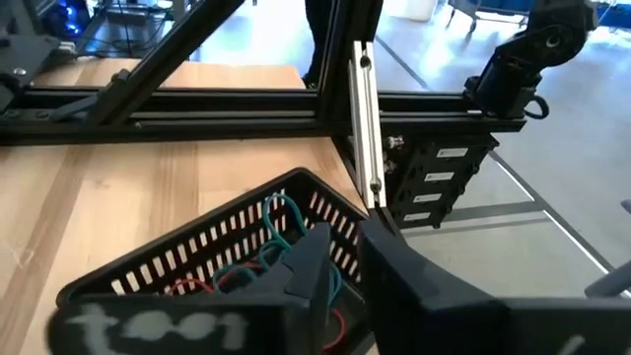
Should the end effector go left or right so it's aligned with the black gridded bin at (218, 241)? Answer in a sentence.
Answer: In this image, the black gridded bin at (218, 241) sits on the gripper's left.
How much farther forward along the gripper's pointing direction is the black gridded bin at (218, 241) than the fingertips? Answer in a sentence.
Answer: Along the gripper's pointing direction, the black gridded bin at (218, 241) lies ahead of the fingertips by 7.6 centimeters.
